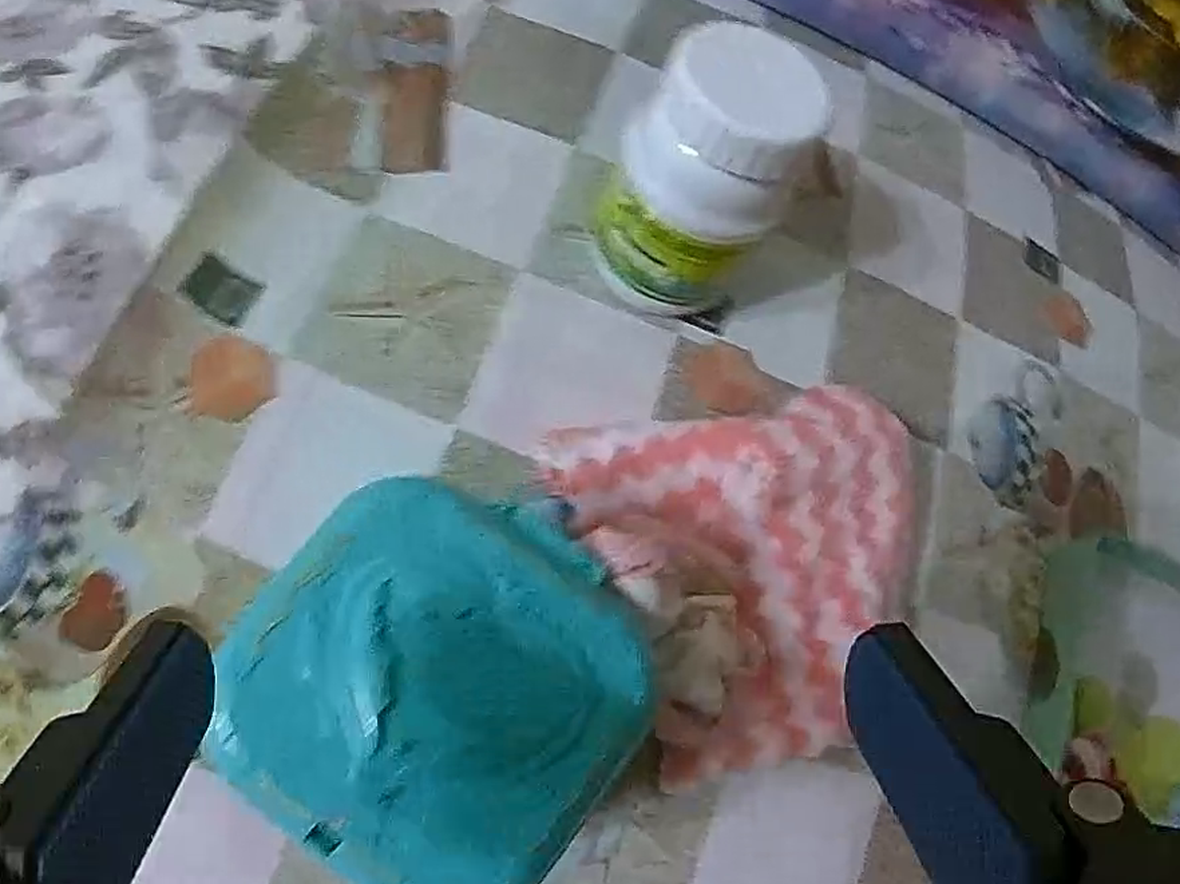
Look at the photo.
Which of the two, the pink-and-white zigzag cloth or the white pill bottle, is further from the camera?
The pink-and-white zigzag cloth
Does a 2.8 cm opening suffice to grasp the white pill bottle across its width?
Nope
